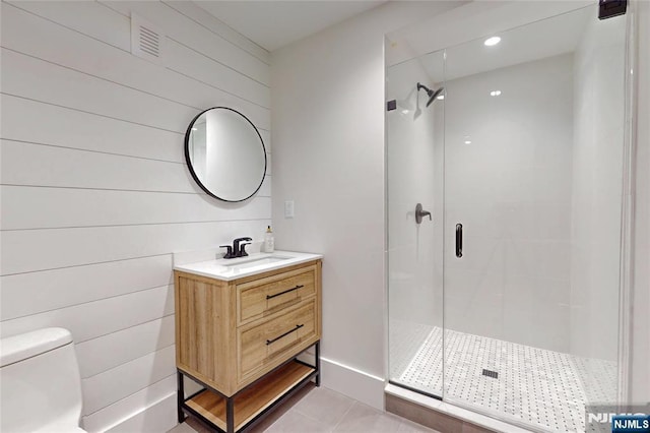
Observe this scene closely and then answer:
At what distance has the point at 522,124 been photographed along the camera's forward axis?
214 cm

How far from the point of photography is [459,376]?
1848 millimetres

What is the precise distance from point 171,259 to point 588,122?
2.61 meters

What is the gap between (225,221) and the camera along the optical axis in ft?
6.23

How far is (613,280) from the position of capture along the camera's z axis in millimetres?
1206

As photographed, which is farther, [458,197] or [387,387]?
[458,197]

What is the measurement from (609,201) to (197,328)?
2.16m

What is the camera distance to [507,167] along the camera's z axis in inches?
87.4

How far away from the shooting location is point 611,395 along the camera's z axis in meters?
1.22

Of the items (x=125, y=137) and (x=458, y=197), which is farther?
(x=458, y=197)

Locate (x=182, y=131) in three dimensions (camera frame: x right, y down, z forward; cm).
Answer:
(-86, -51, 165)

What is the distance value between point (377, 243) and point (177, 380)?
4.73 feet

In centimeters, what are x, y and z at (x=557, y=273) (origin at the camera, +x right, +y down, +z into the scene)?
(173, 43, 205)

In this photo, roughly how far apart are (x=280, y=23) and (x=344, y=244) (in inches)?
62.1

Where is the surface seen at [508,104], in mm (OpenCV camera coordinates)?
(1454, -890, 2174)

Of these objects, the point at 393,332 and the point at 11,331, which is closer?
the point at 11,331

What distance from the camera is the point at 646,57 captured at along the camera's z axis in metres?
0.87

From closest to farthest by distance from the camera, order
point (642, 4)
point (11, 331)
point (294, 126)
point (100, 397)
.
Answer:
point (642, 4) → point (11, 331) → point (100, 397) → point (294, 126)

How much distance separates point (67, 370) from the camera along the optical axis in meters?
1.09

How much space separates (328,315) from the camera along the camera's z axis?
1.96m

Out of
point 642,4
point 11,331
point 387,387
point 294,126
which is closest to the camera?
point 642,4

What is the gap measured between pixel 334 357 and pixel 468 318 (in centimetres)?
123

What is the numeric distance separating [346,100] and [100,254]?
1.66 m
